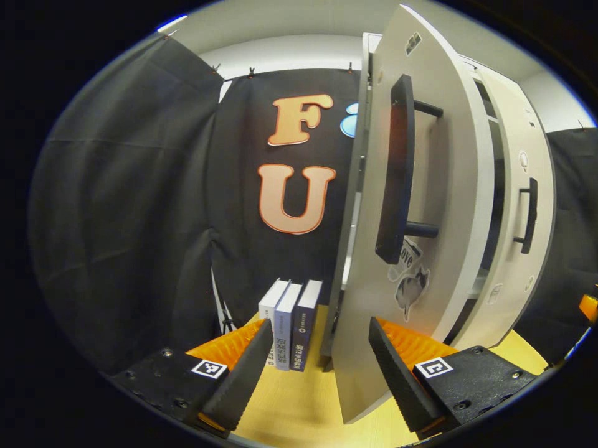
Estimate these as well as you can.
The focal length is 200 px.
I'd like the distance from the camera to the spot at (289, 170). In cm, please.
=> 80.7
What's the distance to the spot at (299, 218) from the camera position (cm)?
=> 81.9
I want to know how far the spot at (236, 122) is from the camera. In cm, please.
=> 83.6
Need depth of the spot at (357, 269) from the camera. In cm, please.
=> 29.9
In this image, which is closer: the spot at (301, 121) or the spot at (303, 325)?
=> spot at (303, 325)
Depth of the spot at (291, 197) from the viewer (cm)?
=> 81.9
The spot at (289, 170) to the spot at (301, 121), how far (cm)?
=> 27.6
